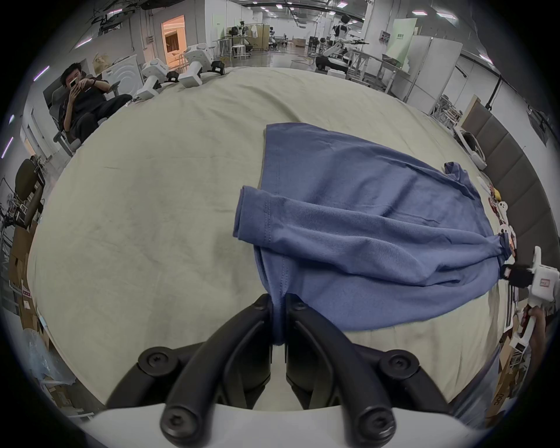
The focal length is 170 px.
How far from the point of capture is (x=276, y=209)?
0.144 m

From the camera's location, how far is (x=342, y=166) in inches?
7.97

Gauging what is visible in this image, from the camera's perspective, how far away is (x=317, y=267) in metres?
0.144

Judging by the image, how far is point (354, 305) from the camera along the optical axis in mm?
131

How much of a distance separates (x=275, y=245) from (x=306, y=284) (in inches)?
1.73

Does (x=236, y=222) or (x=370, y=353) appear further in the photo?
(x=236, y=222)

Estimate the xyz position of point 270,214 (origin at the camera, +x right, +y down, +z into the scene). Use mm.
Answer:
(-8, -9, 141)

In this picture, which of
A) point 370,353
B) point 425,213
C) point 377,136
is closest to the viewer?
point 370,353

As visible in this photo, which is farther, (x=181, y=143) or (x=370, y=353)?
(x=181, y=143)

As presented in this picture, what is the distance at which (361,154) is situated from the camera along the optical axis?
0.220 m

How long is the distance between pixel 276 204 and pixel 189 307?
0.121 m

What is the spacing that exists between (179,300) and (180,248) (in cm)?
5.1

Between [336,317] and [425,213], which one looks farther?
[425,213]

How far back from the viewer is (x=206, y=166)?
0.642 ft

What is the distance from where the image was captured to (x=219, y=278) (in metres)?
0.135

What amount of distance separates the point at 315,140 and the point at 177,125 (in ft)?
0.881

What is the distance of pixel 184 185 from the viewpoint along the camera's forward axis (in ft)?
0.587

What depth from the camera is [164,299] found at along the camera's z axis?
4.71 inches

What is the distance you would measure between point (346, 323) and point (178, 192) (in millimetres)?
228

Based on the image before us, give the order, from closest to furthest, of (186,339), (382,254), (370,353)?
(370,353) < (186,339) < (382,254)

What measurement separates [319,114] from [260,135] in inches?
6.27

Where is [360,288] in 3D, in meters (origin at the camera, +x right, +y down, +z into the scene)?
(0.077, 0.060, 0.138)

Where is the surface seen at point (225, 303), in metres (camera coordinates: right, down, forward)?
(-0.046, 0.066, 0.126)
